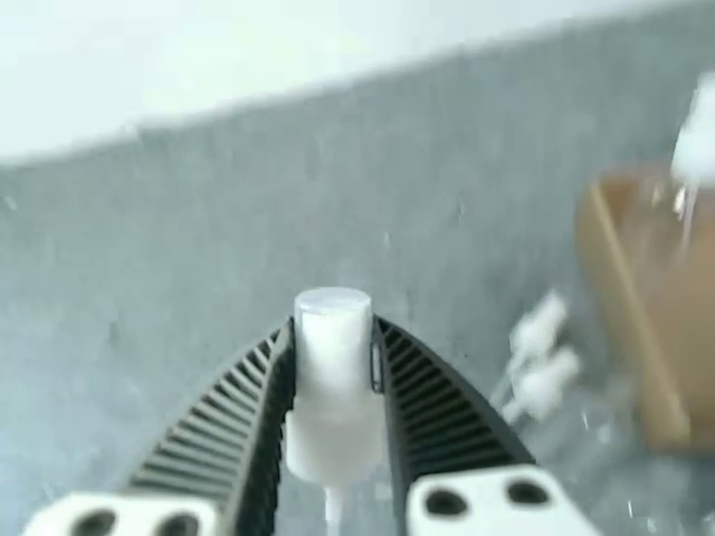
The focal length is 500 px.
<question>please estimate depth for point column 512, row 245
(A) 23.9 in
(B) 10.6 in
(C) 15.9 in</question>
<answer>C</answer>
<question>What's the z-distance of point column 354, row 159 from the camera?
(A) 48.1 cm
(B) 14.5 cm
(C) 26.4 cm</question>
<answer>A</answer>
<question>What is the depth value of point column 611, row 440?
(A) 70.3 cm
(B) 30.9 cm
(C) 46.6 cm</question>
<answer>B</answer>
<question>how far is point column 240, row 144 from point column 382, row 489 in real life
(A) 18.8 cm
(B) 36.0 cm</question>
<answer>B</answer>
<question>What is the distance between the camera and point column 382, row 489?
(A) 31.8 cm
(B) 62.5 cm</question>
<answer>A</answer>
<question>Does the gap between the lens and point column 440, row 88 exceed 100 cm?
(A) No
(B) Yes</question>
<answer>A</answer>
